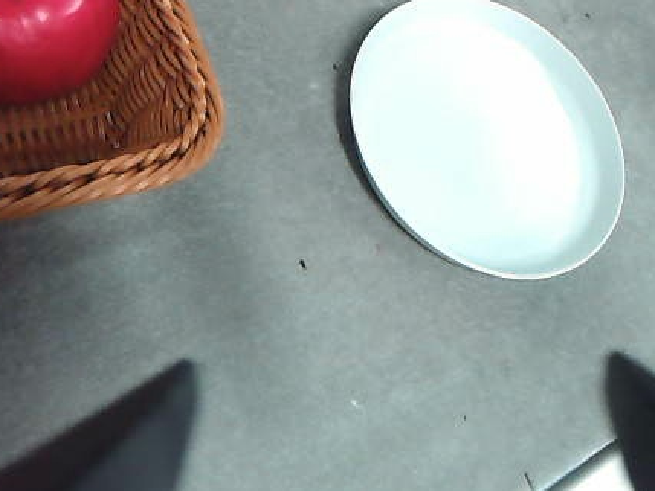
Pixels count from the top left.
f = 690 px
<question>After a left-right mirror of this image, would the plate @ x=486, y=130 sit in the right or left half?</question>
<answer>Left.</answer>
<question>Poking the basket @ x=142, y=124 so it moves away from the image's vertical centre line: right or left side?</question>
<answer>Right.</answer>
<question>To get rid of the part of the basket @ x=142, y=124 with a single half-width crop, which side should I cut away, right or left?</question>
<answer>Left.</answer>
<question>Swinging the camera right or left: which one points it more away from the plate @ x=486, y=130?</question>
<answer>Left.</answer>
